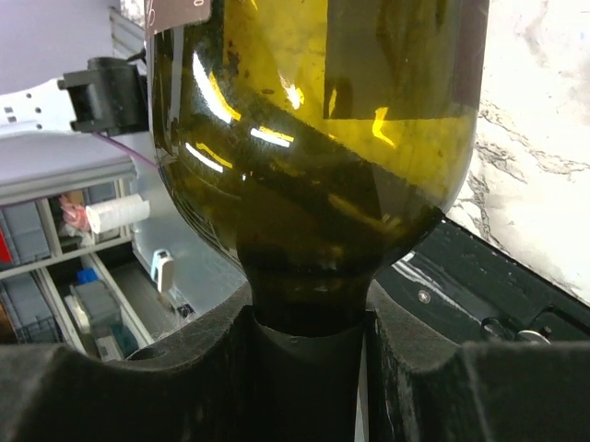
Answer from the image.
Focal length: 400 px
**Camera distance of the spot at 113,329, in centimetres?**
241 cm.

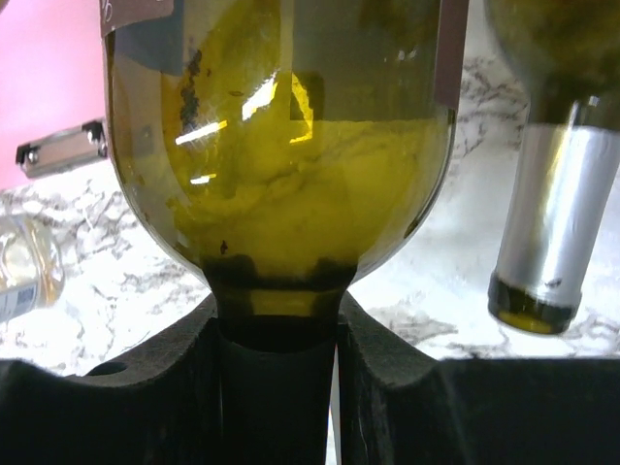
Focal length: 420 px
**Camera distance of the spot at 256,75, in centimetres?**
6 cm.

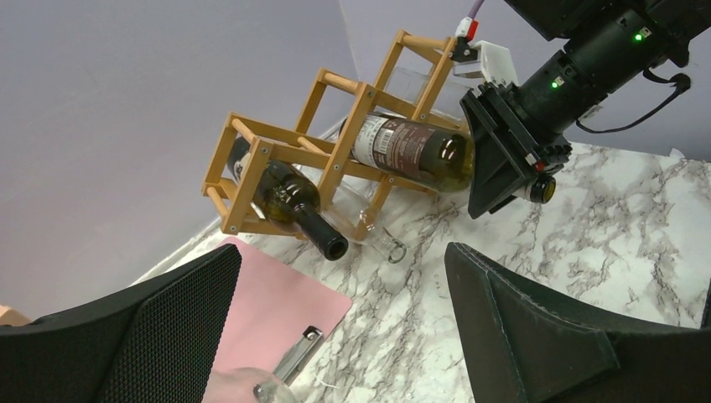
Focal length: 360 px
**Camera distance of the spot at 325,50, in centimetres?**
84 cm.

